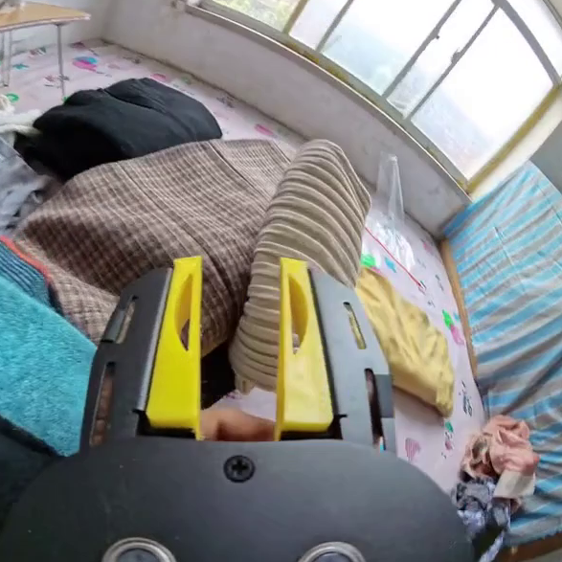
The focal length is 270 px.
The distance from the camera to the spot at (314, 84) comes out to 1.72 meters.
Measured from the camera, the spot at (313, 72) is 1.64 meters away.
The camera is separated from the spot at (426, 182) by 2.11 meters.
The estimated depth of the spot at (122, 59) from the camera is 1.38 meters.
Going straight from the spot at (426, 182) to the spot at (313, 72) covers 1.30 meters.
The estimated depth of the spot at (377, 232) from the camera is 1.73 meters.
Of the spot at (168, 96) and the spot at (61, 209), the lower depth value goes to the spot at (61, 209).
